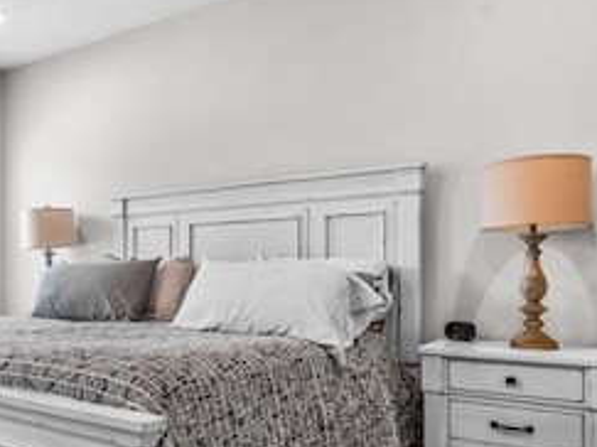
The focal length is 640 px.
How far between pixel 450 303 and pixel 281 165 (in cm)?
118

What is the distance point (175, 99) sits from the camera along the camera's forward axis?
420cm

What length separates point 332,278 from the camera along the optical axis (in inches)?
111

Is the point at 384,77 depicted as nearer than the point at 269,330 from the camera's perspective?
No

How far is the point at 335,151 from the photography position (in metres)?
3.72

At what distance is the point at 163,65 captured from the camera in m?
4.26

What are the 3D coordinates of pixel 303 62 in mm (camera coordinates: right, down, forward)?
(-28, -881, 3838)

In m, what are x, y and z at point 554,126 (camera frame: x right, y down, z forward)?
(1.03, -0.39, 3.28)

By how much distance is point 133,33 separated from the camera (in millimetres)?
4389

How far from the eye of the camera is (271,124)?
12.8 ft

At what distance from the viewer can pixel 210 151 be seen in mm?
4068

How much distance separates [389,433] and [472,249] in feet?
3.34

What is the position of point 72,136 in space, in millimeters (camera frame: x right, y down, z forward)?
(-1670, -657, 4555)

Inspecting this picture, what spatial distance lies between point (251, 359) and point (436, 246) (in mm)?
1598

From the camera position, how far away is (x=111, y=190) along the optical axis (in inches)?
173

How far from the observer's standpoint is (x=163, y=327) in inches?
111

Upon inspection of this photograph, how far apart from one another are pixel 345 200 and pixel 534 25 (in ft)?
3.55

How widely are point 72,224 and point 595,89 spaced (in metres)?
2.95

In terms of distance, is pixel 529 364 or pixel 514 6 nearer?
pixel 529 364

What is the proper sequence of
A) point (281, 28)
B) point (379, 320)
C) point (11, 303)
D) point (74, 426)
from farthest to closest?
point (11, 303)
point (281, 28)
point (379, 320)
point (74, 426)

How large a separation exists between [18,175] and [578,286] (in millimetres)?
3777

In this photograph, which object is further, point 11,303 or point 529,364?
point 11,303

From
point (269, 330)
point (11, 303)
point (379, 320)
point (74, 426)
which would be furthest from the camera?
point (11, 303)
